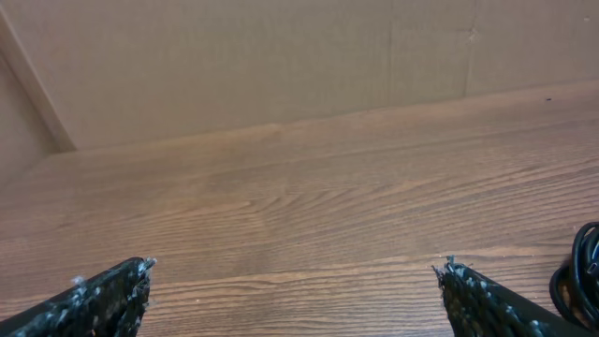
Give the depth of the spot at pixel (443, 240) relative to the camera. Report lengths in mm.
Estimated at 302 mm.

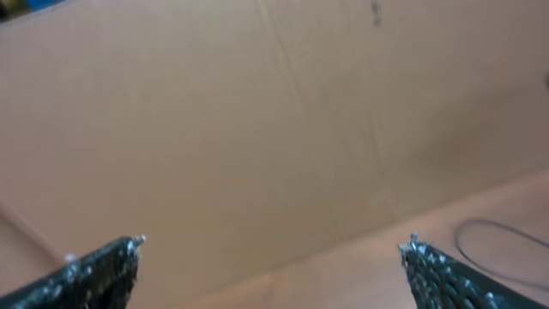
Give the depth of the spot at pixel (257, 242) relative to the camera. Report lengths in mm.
Estimated at 743 mm.

